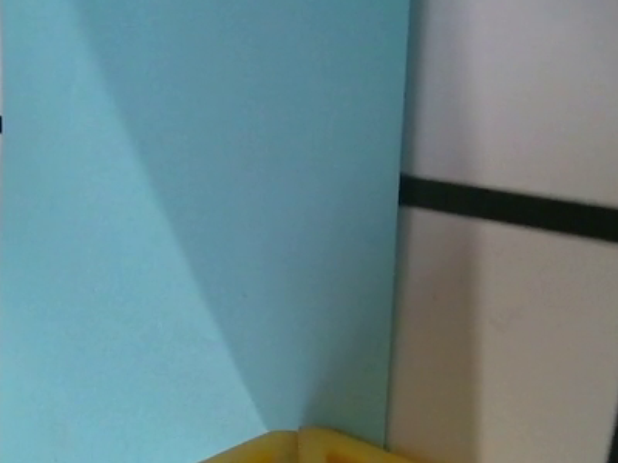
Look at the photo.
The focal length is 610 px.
is the camera less than 30 centimeters away from pixel (28, 425)
A. Yes
B. No
A.
Estimate the distance from the camera to pixel (433, 377).
A. 2.2 centimeters
B. 15.2 centimeters
C. 8.0 centimeters
D. 4.2 centimeters
C.
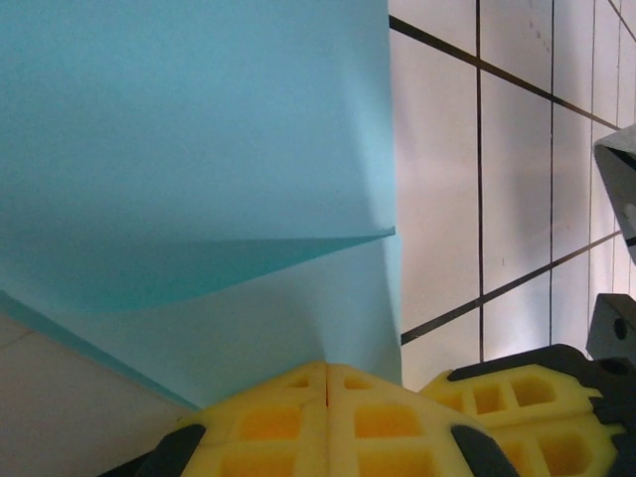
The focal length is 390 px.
is the camera less than 2.6 centimeters away from pixel (411, 459)
A. Yes
B. No
B.
Estimate the distance from the camera to pixel (541, 295).
A. 11.6 centimeters
B. 22.8 centimeters
C. 5.9 centimeters
D. 45.0 centimeters
B.
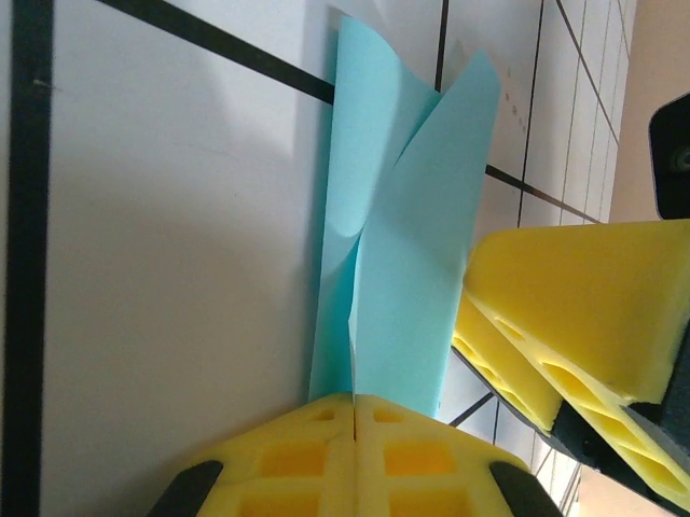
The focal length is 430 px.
is the camera less than 60 centimeters away from pixel (584, 154)
A. No
B. Yes
B.
Estimate the distance from the camera to pixel (502, 170).
A. 108.7 centimeters
B. 18.0 centimeters
C. 59.7 centimeters
D. 32.8 centimeters
B.
